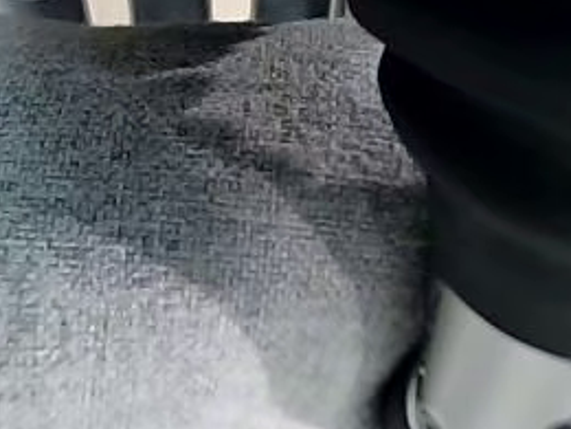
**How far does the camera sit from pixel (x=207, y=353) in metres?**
0.088

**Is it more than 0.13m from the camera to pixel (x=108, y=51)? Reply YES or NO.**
NO

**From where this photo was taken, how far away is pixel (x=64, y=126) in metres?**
0.089

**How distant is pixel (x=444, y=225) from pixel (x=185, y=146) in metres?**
0.034

